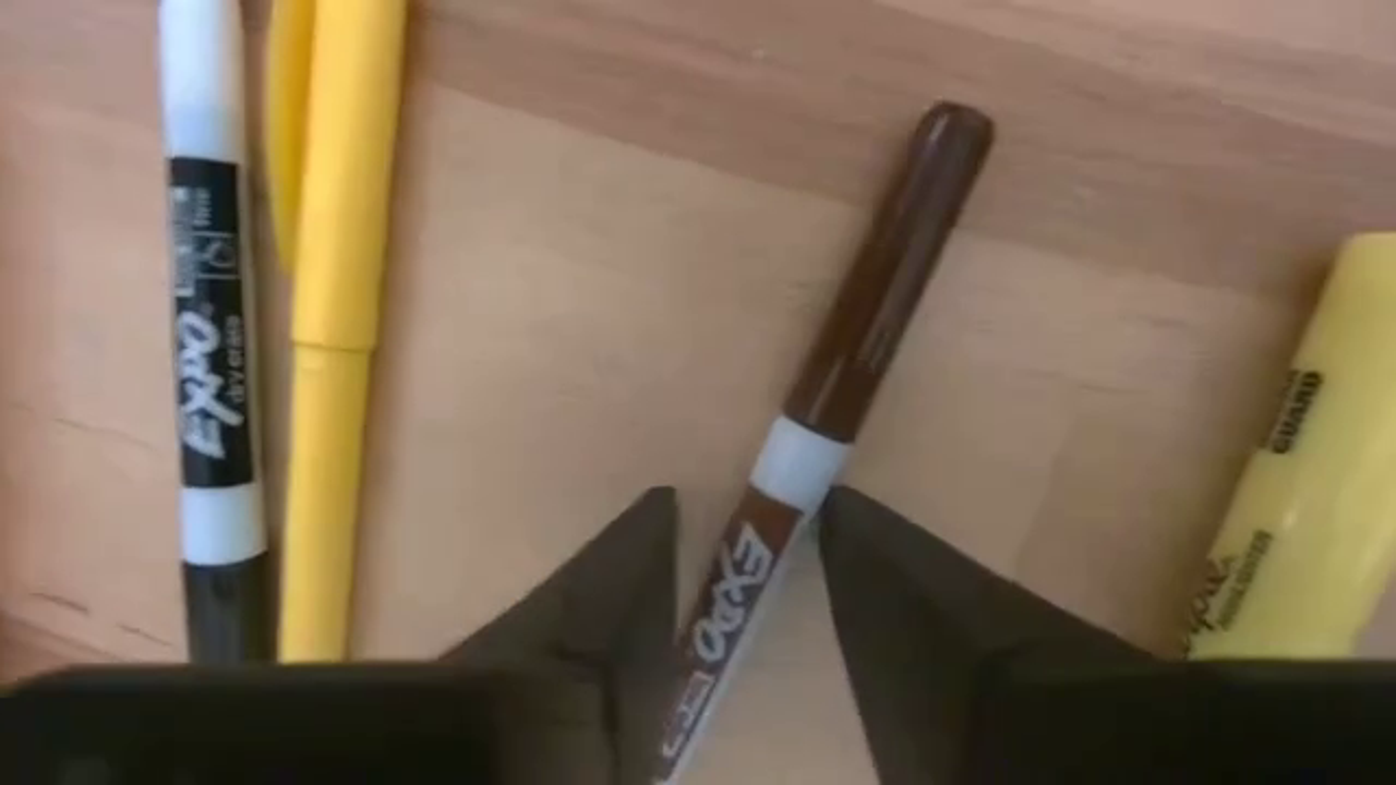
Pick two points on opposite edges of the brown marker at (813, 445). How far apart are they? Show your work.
True span ≈ 1.1 cm
Opposite edges: (771, 425), (844, 460)
Apparent span = √((844 − 771)² + (460 − 425)²) = 81 px
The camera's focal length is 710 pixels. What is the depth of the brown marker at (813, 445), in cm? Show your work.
Distance from the camera = focal length × true span / apparent span = 710 × 1.1 / 81 = 9.6 cm
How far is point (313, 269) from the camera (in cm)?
9.6
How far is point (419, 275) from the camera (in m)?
0.10
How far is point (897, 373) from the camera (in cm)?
10.1
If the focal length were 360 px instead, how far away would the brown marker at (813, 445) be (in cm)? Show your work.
Distance from the camera = focal length × true span / apparent span = 360 × 1.1 / 81 = 4.9 cm
